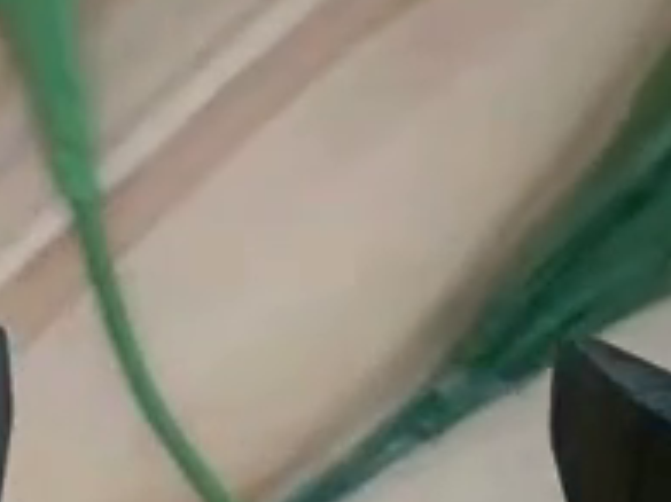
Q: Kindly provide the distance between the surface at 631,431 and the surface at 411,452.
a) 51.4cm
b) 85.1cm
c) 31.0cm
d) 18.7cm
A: d
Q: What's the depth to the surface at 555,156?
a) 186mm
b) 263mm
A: b
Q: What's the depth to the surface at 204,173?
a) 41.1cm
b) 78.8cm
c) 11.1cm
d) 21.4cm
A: d
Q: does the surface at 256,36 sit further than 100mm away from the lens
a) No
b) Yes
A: b
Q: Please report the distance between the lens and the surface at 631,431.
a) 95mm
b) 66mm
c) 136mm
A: a
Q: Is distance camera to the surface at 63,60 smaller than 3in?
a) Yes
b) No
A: b
